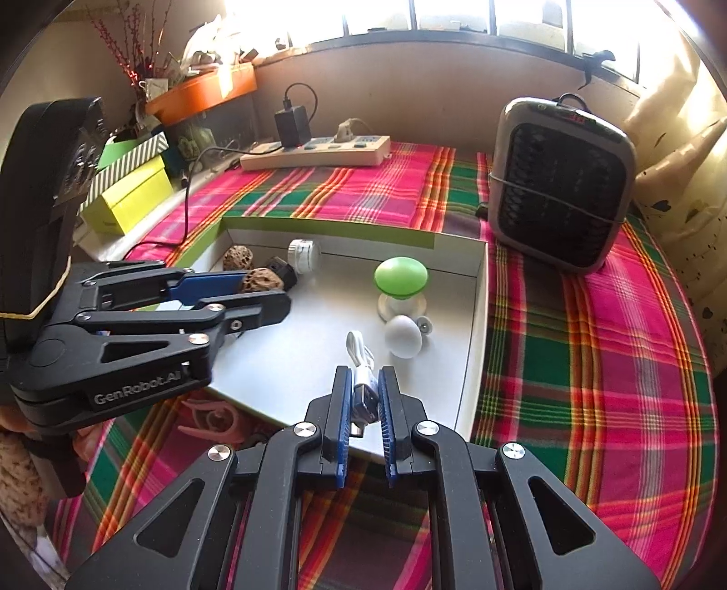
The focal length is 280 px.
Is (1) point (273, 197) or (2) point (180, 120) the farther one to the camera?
(2) point (180, 120)

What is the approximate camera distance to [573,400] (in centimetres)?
12.9

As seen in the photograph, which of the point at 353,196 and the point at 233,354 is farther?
the point at 353,196

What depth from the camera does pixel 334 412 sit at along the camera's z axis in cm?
8.6

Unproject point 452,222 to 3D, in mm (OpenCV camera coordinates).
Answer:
(87, -78, 249)

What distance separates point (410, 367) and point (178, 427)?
0.487ft

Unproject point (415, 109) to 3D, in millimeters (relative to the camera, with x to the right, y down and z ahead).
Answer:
(99, -361, 421)

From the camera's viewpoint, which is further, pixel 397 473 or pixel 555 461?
pixel 555 461

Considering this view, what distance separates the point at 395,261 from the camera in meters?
0.174

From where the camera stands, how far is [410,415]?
8.5cm

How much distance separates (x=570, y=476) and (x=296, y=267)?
0.231m

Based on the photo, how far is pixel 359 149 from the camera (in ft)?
1.130

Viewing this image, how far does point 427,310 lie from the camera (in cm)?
18.4

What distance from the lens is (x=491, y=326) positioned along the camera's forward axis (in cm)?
17.3

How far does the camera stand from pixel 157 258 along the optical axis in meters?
0.281

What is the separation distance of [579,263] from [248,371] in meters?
0.260

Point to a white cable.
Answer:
(361, 359)

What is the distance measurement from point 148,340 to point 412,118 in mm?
538
